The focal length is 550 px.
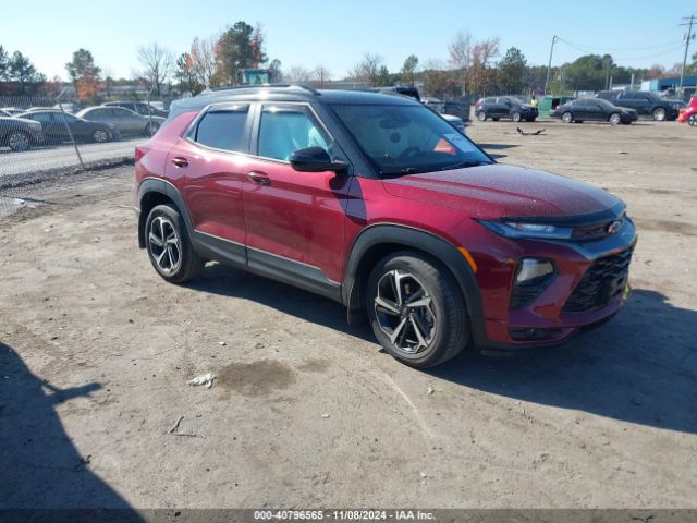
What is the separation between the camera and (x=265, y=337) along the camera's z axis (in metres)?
4.36

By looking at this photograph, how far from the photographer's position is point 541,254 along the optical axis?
10.5ft

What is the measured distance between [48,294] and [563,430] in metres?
4.74

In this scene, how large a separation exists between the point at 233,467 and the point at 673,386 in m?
2.80

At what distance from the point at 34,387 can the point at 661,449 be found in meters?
3.81

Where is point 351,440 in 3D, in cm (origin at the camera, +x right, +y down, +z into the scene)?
(2, 99, 305)

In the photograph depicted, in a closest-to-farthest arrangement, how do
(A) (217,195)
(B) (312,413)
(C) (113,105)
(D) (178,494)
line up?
(D) (178,494), (B) (312,413), (A) (217,195), (C) (113,105)

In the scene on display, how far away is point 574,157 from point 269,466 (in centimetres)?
1522

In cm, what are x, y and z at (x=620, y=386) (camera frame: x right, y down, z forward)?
(176, 81, 356)

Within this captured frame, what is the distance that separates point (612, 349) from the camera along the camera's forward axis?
405 centimetres

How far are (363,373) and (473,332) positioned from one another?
82cm

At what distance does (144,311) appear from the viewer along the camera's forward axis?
4.92m

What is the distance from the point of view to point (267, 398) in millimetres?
3484

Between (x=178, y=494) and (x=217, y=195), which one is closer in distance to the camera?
(x=178, y=494)

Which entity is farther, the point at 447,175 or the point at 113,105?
the point at 113,105

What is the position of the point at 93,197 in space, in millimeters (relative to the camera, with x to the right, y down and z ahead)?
(-4807, -1199, 10352)

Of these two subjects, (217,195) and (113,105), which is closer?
(217,195)

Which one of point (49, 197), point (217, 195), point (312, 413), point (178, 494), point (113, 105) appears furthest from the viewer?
point (113, 105)

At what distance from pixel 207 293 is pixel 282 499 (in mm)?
3055

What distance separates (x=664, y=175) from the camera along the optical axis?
1217 centimetres

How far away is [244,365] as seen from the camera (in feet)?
12.8

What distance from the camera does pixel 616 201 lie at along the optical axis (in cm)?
389

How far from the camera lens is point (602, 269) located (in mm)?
3414
